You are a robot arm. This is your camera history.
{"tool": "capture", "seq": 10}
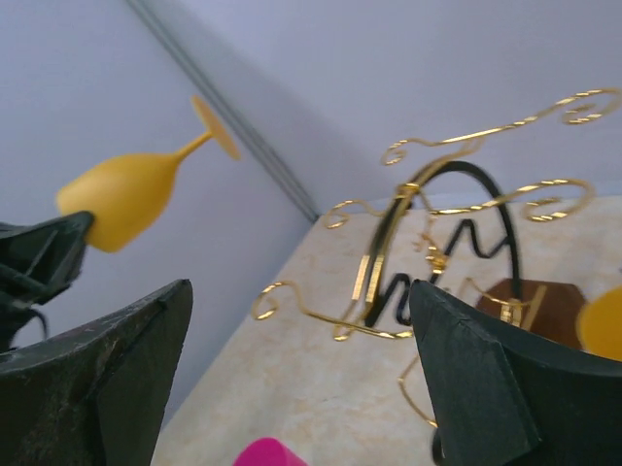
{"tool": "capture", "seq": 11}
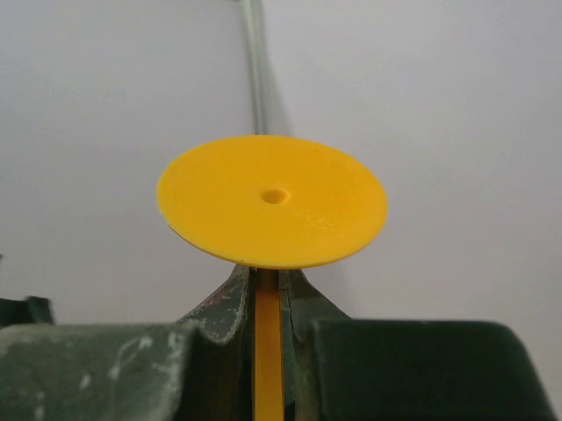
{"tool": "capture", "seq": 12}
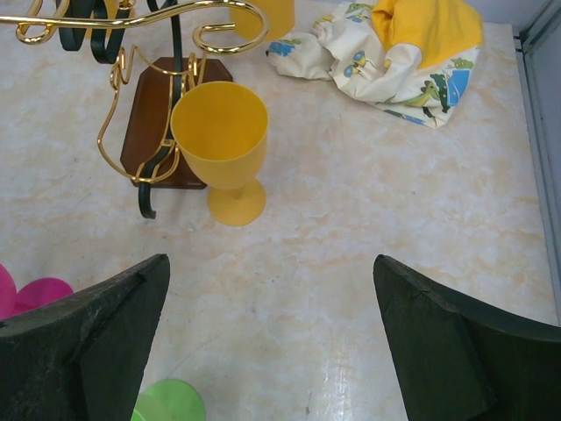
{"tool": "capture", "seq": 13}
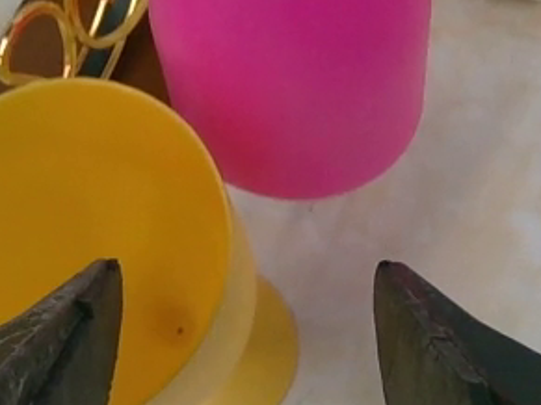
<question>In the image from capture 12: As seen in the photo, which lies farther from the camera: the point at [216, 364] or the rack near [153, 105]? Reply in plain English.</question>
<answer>The rack near [153, 105] is farther.</answer>
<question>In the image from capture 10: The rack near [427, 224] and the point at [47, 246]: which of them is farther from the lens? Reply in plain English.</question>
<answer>I'd go with the rack near [427, 224].</answer>
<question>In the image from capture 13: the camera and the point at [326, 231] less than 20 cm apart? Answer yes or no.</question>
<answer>no</answer>
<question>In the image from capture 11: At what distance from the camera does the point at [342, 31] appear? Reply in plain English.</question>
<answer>That's 66.4 cm.</answer>
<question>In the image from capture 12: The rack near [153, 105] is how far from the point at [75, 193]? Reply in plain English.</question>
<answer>Just about 15.7 cm.</answer>
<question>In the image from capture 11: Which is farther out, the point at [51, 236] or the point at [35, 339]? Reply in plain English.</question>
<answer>the point at [51, 236]</answer>
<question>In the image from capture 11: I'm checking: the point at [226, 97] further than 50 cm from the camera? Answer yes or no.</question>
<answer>yes</answer>
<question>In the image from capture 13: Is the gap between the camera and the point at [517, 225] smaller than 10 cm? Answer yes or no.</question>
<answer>no</answer>
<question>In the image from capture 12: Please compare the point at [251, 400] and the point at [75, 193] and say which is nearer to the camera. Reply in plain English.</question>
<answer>I'd say the point at [251, 400].</answer>
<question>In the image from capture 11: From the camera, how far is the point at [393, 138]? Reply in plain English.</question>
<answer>The depth is 61.2 cm.</answer>
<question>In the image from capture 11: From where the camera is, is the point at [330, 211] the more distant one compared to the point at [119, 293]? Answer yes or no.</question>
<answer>no</answer>
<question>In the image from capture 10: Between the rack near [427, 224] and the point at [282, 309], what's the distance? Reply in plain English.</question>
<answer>About 36.3 cm, straight-line.</answer>
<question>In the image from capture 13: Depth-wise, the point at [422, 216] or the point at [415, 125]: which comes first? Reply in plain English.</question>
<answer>The point at [415, 125], I think.</answer>
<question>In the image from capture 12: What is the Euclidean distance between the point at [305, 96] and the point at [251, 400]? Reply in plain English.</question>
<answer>Somewhere around 40.6 cm.</answer>
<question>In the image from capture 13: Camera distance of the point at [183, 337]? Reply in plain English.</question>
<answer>About 15.4 cm.</answer>
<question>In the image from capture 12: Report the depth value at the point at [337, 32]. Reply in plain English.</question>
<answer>I'd estimate 48.6 cm.</answer>
